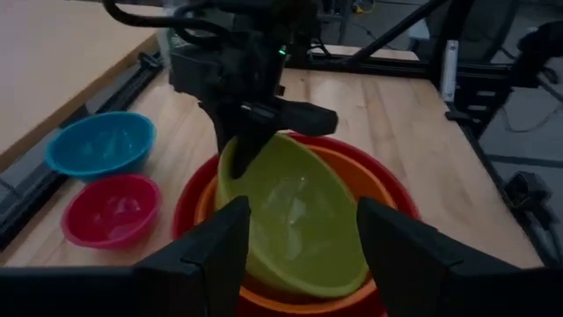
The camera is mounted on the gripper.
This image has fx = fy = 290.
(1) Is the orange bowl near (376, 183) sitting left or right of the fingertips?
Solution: right
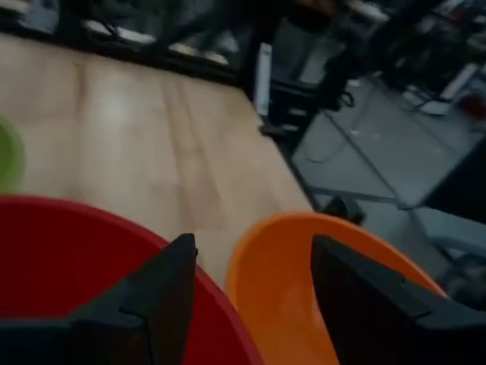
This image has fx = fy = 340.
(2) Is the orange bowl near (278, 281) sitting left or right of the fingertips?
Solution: right
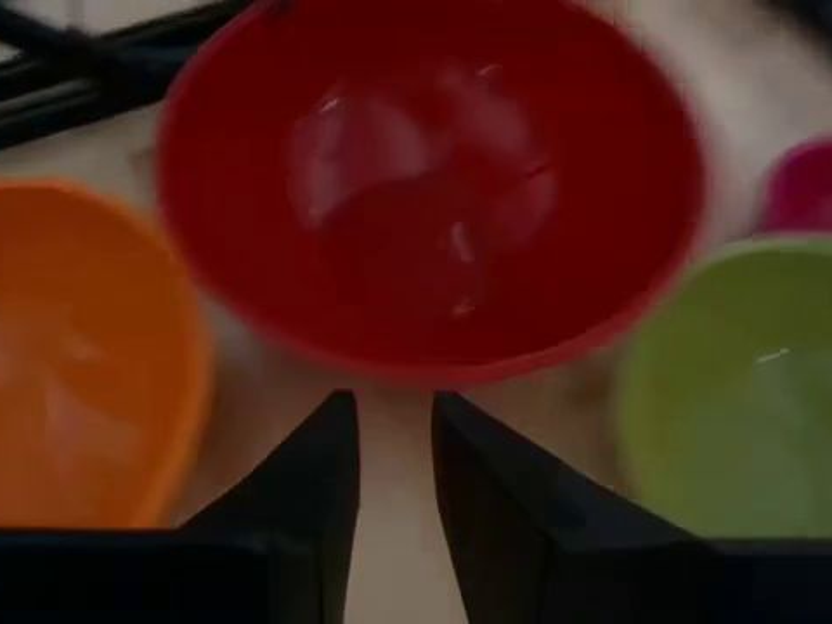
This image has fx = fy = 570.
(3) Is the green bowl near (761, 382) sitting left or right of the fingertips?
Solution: right
